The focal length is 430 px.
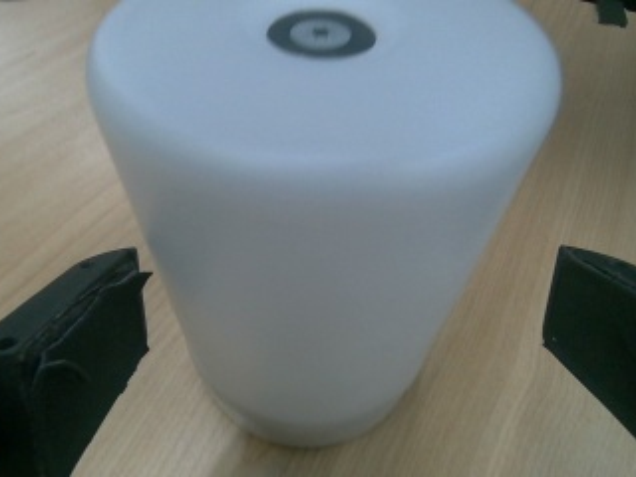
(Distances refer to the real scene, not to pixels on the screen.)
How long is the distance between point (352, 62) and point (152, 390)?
0.436 feet

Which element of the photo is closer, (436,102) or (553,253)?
(436,102)

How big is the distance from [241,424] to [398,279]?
0.310 ft

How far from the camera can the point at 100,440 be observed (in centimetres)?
14.0

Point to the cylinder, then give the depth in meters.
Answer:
(322, 217), 0.062 meters

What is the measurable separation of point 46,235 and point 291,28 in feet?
0.555

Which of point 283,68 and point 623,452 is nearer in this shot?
point 283,68

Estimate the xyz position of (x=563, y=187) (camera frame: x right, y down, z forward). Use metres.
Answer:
(0.130, -0.027, 0.234)

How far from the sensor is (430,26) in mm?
81

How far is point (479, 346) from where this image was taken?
6.73 inches

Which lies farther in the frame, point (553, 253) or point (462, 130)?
point (553, 253)

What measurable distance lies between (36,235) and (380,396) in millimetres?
169

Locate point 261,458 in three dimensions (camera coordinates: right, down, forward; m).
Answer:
(-0.019, 0.072, 0.140)

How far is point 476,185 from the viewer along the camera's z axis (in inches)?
2.53

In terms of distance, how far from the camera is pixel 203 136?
0.060 m

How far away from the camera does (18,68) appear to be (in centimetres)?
27.6

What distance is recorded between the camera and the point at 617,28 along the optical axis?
361 millimetres

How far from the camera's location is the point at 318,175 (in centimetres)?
5.9
